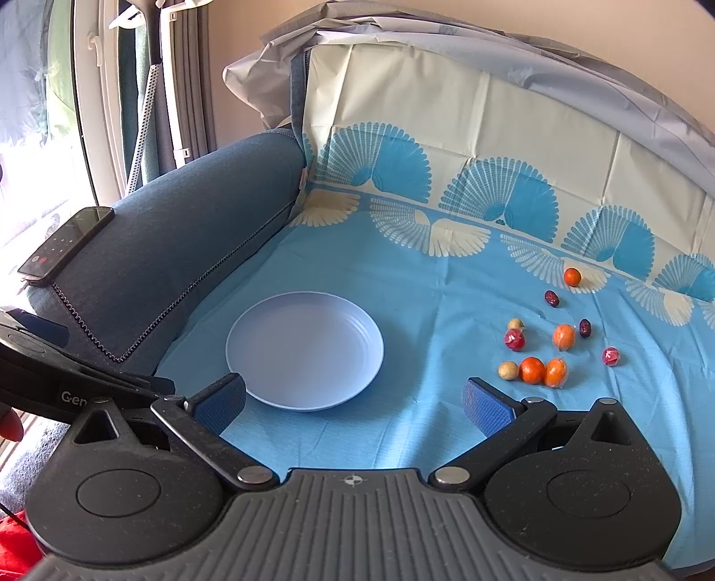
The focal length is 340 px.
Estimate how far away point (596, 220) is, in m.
0.595
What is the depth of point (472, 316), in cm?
50.1
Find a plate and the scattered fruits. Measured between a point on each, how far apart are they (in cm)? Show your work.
Plate: at (268, 393), depth ≈ 37.0 cm
Scattered fruits: at (532, 370), depth ≈ 39.4 cm
Difference across the image ≈ 33.6 cm
Depth difference = 39.4 − 37.0 = 2.4 cm
Distance = √(difference across the image² + depth difference²) = √(33.6² + 2.4²) = 33.7 cm
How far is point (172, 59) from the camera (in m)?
0.595
